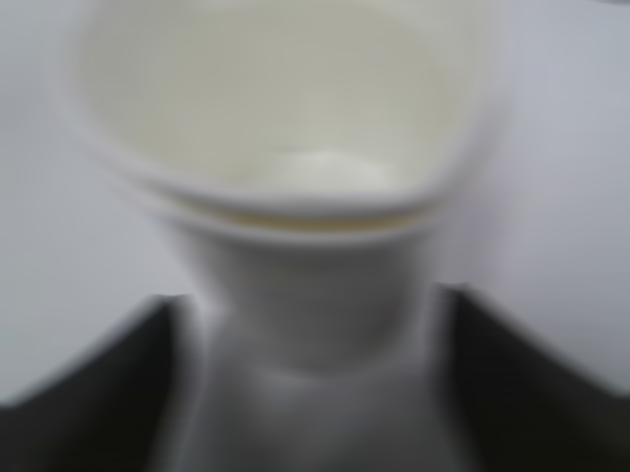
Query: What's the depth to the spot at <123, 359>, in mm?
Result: 86
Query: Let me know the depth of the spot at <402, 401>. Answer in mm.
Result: 123
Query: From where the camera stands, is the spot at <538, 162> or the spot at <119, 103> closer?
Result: spot at <538, 162>
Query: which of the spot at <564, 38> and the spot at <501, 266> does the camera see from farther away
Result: spot at <564, 38>
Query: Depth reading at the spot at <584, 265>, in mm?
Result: 143
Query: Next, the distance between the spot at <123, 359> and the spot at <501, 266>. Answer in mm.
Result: 107
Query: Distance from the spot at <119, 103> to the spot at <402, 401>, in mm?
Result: 166
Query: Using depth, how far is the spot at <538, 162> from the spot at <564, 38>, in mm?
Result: 79
